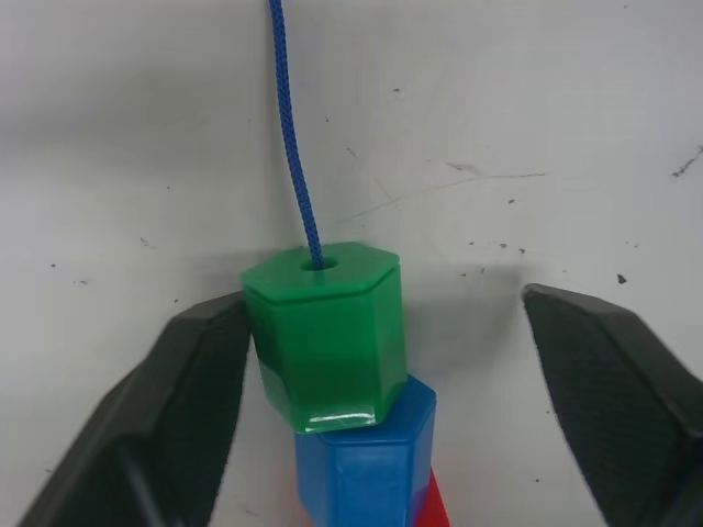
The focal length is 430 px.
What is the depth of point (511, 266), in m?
0.11
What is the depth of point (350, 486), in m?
0.09
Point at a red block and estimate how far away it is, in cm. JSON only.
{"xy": [433, 507], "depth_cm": 10.6}
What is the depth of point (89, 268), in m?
0.10
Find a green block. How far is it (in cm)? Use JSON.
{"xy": [325, 326], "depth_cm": 8.0}
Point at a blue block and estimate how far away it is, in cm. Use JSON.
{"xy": [363, 477], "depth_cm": 8.9}
